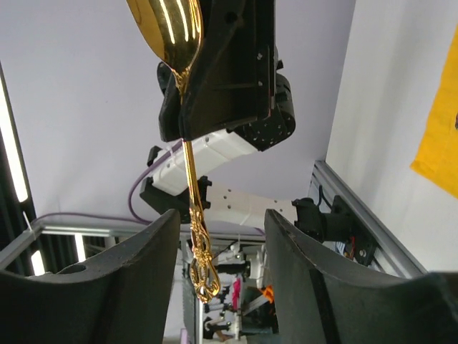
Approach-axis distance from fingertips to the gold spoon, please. 6.3 centimeters from the fingertips.
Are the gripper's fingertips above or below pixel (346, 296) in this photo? The gripper's fingertips appear above pixel (346, 296) in the photo.
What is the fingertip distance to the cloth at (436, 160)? Looks like 36.6 centimeters.
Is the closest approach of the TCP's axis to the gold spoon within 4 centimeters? no
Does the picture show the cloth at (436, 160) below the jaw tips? No.
